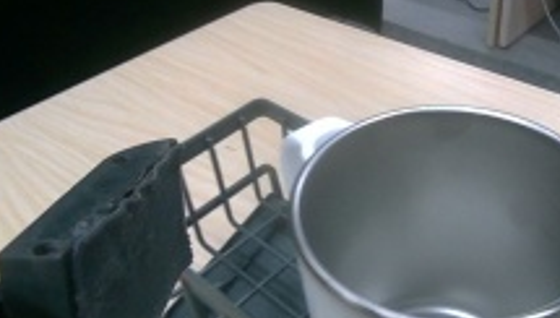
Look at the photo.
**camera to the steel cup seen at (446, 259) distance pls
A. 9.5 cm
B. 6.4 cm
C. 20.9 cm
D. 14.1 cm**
C

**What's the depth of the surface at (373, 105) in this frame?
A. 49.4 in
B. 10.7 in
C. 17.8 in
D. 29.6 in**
C

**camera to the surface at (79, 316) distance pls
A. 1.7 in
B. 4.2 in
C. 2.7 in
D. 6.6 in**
C

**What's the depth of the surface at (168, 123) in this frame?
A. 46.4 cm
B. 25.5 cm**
A

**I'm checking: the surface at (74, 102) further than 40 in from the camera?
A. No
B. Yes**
A

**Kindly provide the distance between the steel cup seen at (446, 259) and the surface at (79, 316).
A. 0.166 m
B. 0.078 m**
A

